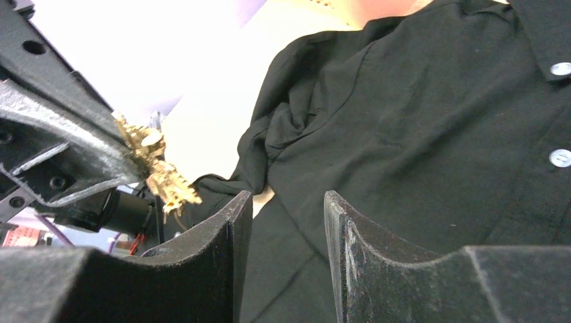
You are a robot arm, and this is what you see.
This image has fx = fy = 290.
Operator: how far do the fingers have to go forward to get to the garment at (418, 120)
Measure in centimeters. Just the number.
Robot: 11.1
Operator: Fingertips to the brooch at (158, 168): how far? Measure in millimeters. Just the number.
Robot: 66
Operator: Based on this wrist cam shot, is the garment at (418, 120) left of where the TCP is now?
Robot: Nope
